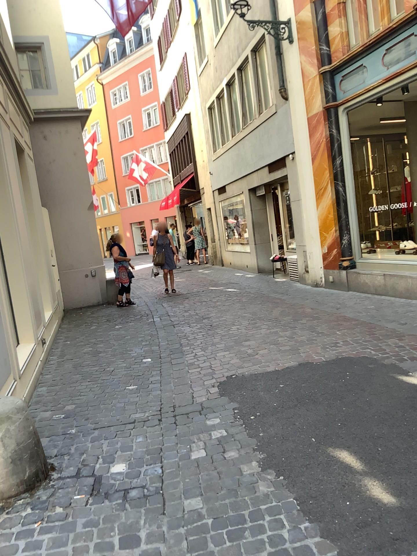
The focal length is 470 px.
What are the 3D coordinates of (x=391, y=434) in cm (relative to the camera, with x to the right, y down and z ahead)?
(104, 90, 267)

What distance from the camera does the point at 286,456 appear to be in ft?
8.50

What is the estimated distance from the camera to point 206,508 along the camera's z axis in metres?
2.25

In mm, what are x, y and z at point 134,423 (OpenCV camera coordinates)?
(-534, 1053, 3336)

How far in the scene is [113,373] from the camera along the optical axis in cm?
459

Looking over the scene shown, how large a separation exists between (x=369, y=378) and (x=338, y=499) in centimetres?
157

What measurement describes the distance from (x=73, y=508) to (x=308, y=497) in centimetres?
117

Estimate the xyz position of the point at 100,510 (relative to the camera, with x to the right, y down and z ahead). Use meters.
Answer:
(-0.55, 1.17, 2.33)

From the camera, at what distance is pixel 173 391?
3934mm

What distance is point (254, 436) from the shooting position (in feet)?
9.48

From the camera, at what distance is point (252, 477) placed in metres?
2.44

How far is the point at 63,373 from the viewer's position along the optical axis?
472 centimetres

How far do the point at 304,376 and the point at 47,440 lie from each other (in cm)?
200

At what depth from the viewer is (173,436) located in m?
3.06

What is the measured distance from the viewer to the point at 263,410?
325 centimetres
